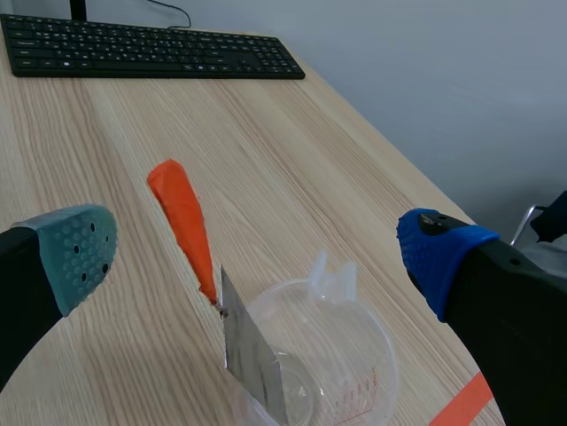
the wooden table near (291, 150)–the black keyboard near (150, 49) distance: 25 centimeters
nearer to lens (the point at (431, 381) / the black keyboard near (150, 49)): The point at (431, 381)
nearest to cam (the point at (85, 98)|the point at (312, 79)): The point at (85, 98)
